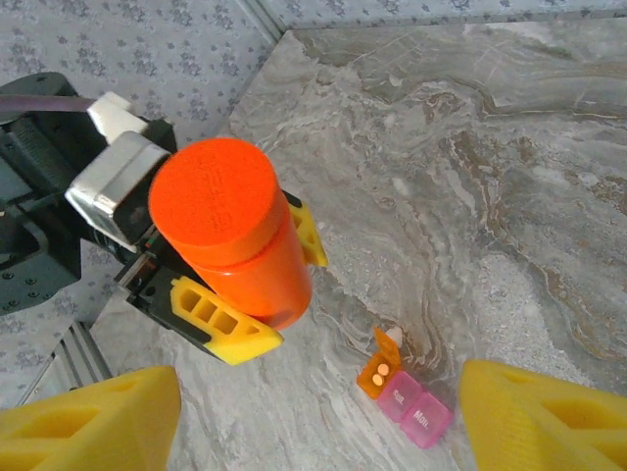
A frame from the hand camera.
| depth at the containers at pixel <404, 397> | 33.7 centimeters |
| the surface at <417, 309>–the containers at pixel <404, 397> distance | 9.0 centimeters |
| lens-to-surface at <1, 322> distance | 67.3 centimeters |
